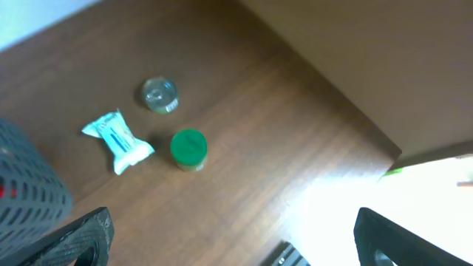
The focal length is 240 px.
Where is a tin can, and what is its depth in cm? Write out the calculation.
Pixel: (160, 92)
Endpoints: (153, 78), (166, 112)
Size in the image = sqrt((166 - 153)^2 + (112 - 78)^2) = 36 px
Real size: about 8.1 cm
Depth = focal length * real size / size in the image = 240 * 8.1 / 36 = 54.0 cm
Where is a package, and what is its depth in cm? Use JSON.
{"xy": [131, 150], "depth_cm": 46.8}
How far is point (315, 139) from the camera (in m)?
0.558
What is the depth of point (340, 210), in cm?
51.0
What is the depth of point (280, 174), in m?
0.521
